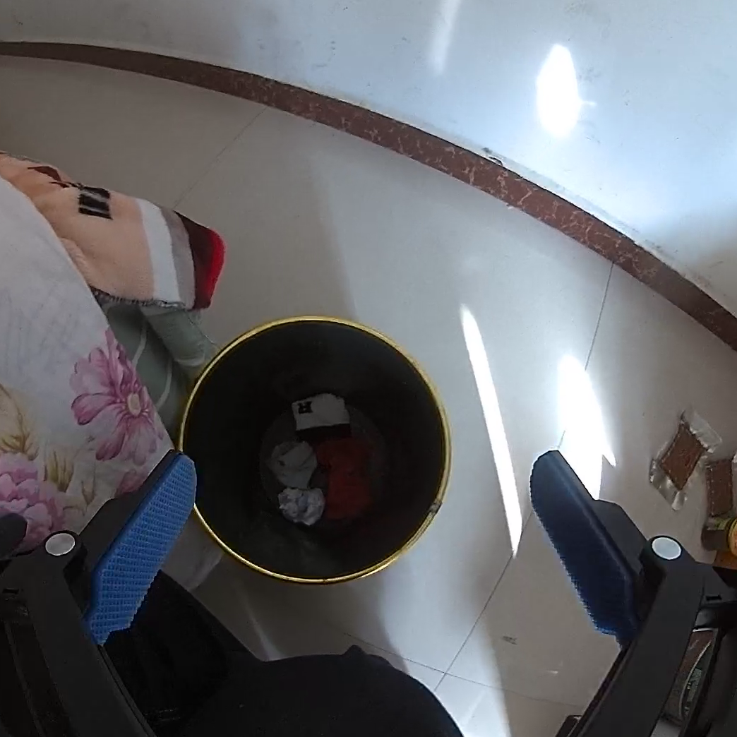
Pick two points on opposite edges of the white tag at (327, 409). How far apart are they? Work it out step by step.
Real size ≈ 7.3 cm
Edges: (293, 414), (346, 407)
Apparent size = √((346 − 293)² + (414 − 407)²) = 53 px
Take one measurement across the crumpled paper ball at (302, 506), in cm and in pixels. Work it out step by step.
Real size ≈ 5.7 cm
Edges: (278, 506), (323, 507)
Apparent size = √((323 − 278)² + (507 − 506)²) = 45 px
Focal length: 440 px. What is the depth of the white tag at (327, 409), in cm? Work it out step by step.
Depth = focal length × real size / apparent size = 440 × 7.3 / 53 = 60.6 cm
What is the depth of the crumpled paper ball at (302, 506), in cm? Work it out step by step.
Depth = focal length × real size / apparent size = 440 × 5.7 / 45 = 55.7 cm
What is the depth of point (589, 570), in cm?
7.1
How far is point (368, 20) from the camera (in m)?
0.549
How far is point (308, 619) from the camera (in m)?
0.513
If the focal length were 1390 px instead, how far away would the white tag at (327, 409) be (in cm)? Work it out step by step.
Depth = focal length × real size / apparent size = 1390 × 7.3 / 53 = 191.5 cm
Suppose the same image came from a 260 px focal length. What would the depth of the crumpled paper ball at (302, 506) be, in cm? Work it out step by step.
Depth = focal length × real size / apparent size = 260 × 5.7 / 45 = 32.9 cm
